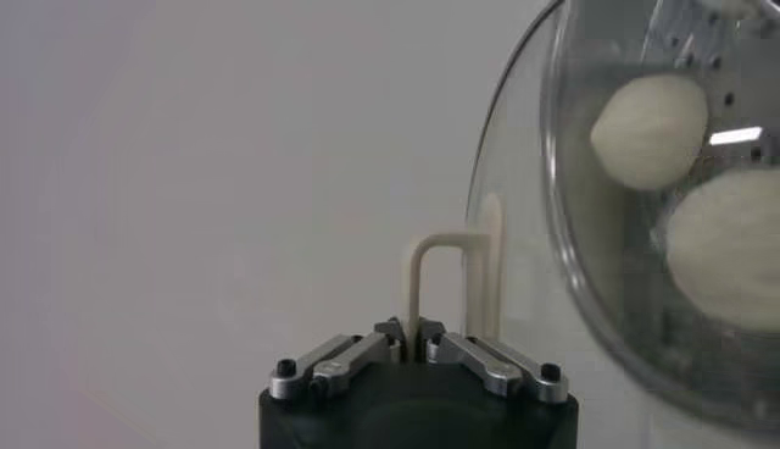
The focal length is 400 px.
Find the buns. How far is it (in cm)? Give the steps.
Location: (651, 128)
Edge pixels: (624, 183), (678, 74)
Size in the image = sqrt((678 - 624)^2 + (183 - 74)^2) = 122 px
Actual size: about 7.4 cm
Distance from the camera = focal length * actual size / size in the image = 400 * 7.4 / 122 = 24.3 cm
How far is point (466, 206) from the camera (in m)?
0.491
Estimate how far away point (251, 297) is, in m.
0.507
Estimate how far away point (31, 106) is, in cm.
47.5
